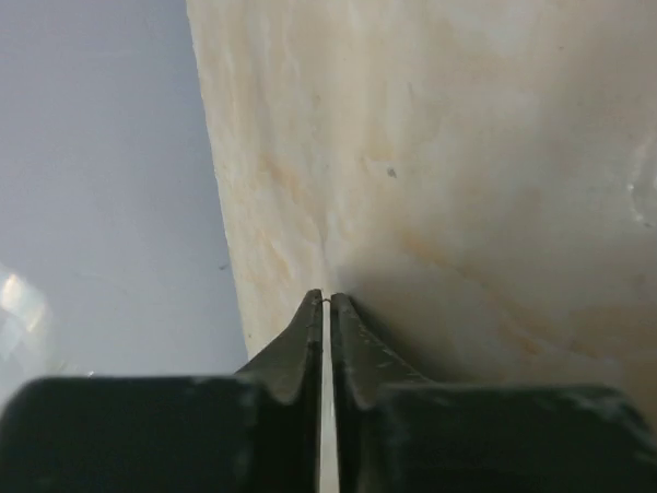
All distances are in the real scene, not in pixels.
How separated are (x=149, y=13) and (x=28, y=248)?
21.2 cm

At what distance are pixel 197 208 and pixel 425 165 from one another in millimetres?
341

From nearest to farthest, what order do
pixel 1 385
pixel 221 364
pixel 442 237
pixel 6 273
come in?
1. pixel 442 237
2. pixel 6 273
3. pixel 1 385
4. pixel 221 364

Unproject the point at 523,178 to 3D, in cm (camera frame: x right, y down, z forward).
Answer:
(3.1, -1.1, 6.7)

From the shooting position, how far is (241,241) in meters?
0.299

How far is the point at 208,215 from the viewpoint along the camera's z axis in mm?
406

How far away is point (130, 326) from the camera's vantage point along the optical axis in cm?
42.5

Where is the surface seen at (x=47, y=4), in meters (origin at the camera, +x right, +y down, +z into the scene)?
(-0.190, -0.163, 0.286)

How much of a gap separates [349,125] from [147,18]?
277mm

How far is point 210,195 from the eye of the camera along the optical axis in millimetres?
397

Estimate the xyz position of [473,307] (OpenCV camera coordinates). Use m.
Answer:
(0.029, 0.012, 0.086)

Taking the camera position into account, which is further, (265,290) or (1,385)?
(1,385)

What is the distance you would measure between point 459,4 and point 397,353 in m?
0.088

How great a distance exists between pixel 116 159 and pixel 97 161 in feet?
0.046

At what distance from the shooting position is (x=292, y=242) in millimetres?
189

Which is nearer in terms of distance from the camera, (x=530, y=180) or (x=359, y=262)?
(x=530, y=180)

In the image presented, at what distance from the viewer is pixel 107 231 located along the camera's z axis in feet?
1.223

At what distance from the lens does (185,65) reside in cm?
33.4

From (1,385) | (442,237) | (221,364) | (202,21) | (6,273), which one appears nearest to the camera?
(442,237)

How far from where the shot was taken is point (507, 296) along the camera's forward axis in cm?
7.7

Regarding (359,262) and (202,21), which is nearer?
(359,262)

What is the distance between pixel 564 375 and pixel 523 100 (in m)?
0.044

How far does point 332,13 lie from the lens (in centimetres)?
10.8
